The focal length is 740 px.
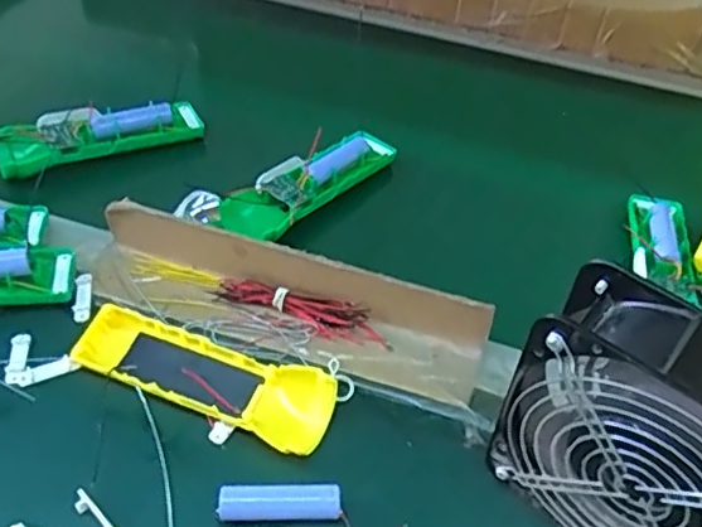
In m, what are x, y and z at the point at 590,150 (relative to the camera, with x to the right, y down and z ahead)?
(0.239, -0.113, 0.736)

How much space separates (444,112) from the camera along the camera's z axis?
30.10 inches

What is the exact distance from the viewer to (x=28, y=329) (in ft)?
1.635

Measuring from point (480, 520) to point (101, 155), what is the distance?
42.7 centimetres

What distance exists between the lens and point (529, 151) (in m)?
0.733

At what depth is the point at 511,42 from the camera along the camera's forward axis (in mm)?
832

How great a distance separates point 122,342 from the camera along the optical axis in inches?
19.19

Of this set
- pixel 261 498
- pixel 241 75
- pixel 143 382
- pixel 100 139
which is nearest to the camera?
pixel 261 498

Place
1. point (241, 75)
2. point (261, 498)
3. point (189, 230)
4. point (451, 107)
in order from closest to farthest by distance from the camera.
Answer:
point (261, 498), point (189, 230), point (451, 107), point (241, 75)

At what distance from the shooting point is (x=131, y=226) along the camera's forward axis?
53.6 cm

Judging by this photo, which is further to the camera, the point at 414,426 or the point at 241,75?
the point at 241,75

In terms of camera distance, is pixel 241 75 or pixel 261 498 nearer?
pixel 261 498

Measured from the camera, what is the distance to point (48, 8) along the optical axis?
1037mm

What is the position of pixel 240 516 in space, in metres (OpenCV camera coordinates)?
(-0.061, 0.139, 0.410)

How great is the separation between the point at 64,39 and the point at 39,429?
78.6 cm

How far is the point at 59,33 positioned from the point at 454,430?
88.7 centimetres

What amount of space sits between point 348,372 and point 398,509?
96mm

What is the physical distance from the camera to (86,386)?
1.558 ft

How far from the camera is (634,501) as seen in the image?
1.179ft

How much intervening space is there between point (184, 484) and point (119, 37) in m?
0.788

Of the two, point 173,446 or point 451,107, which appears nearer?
point 173,446

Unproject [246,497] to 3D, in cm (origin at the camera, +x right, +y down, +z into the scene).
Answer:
(-5.8, 12.9, 41.3)

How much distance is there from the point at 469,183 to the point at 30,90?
0.636 metres
